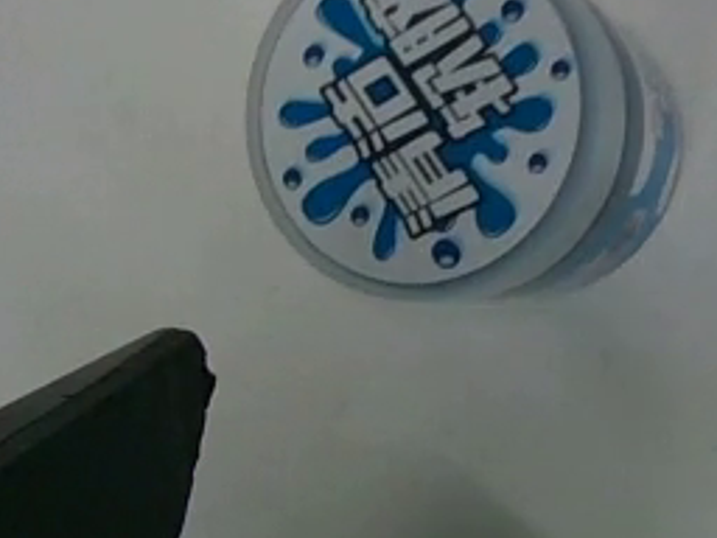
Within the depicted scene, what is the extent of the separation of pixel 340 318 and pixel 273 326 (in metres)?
0.018

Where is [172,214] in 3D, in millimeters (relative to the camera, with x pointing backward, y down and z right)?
(-290, -14, -45)

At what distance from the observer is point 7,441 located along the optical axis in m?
0.110

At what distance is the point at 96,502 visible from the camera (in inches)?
4.84

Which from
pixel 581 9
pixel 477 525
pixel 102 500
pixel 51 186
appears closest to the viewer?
pixel 102 500

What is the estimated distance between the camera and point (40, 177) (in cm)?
30.9

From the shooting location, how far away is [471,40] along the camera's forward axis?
0.179m

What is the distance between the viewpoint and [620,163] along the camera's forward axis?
0.607 ft

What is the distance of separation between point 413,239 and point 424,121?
0.019 metres

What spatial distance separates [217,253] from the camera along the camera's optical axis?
0.284 m

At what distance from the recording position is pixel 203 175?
28.5 cm

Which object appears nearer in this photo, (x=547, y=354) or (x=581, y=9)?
(x=581, y=9)

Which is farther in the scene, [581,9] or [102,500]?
[581,9]

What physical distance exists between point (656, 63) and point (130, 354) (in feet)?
0.467

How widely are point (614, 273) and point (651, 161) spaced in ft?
0.132

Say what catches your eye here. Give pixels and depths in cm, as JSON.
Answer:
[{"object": "tub", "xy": [457, 113], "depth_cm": 18.1}]

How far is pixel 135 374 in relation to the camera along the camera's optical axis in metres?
0.134

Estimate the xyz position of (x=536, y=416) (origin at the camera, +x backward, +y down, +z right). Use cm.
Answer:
(-24.5, 3.3, 4.0)
